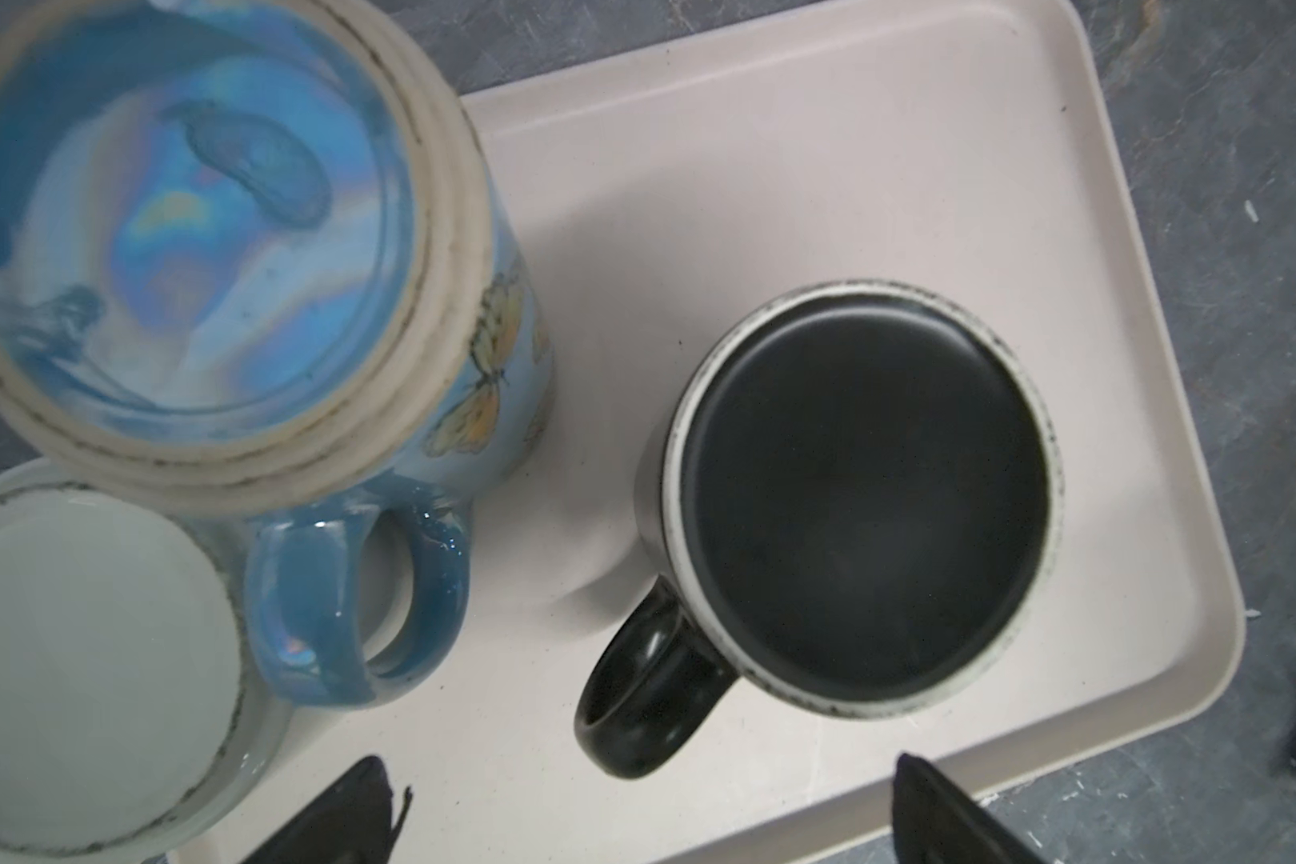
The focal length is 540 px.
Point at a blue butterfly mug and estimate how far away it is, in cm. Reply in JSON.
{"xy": [226, 261], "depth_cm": 7.9}
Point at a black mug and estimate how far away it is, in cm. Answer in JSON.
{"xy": [850, 478], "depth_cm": 10.3}
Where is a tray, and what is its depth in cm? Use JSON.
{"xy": [871, 134], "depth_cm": 20.4}
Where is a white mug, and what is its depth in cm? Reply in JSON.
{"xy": [87, 721], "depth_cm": 10.9}
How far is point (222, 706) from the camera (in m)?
0.110
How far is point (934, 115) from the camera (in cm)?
20.5
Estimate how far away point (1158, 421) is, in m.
0.206
